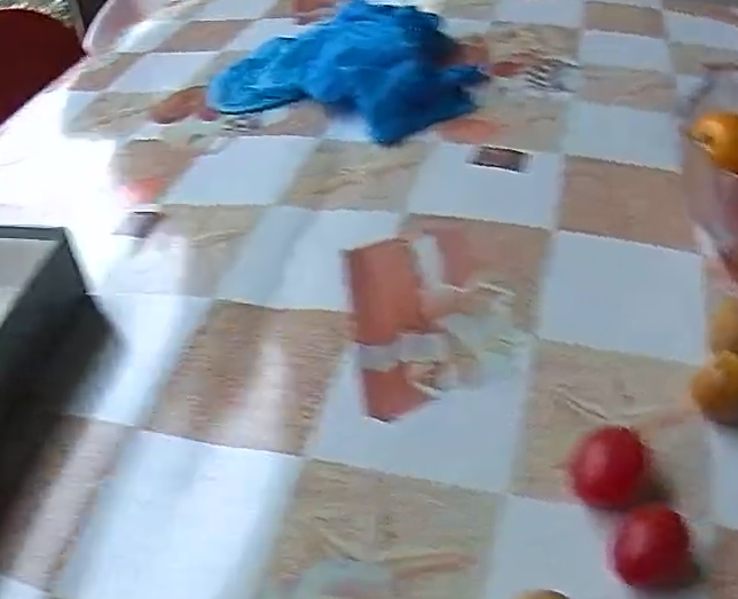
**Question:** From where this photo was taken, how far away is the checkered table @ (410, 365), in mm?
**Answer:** 241

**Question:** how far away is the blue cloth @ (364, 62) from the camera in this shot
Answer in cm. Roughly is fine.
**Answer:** 38

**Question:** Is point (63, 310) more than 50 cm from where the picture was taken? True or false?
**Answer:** False

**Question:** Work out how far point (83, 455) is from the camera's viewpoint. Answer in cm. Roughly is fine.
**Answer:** 23

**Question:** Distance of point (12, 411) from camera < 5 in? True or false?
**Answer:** False

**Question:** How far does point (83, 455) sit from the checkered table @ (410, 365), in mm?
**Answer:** 119

